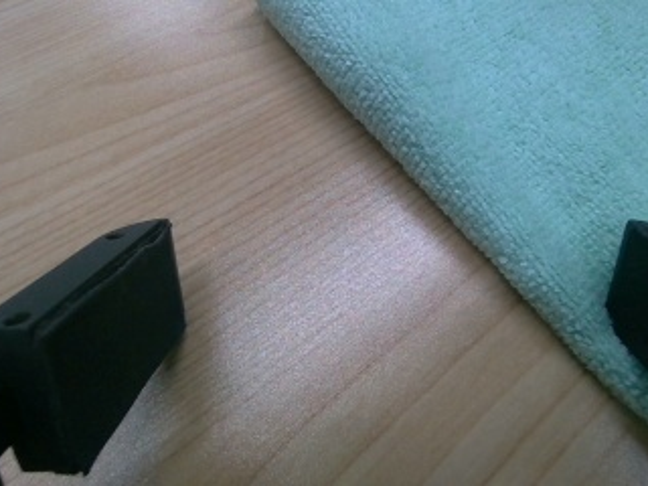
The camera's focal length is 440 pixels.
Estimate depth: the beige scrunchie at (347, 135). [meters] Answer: No beige scrunchie in this image.
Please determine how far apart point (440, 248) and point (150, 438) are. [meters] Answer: 0.073
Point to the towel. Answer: (586, 130)
